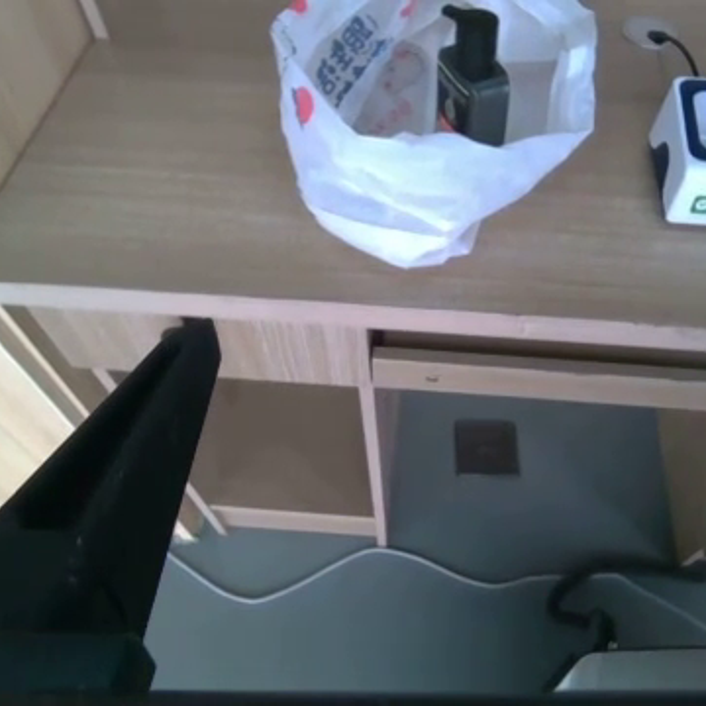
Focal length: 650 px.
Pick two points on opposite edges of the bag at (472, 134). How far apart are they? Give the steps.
Real span: about 23.6 cm
Edges: (283, 134), (589, 134)
Span in pixels = 589 - 283 = 306 px
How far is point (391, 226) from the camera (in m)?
0.475
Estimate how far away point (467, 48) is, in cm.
46.6
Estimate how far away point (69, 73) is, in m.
0.624
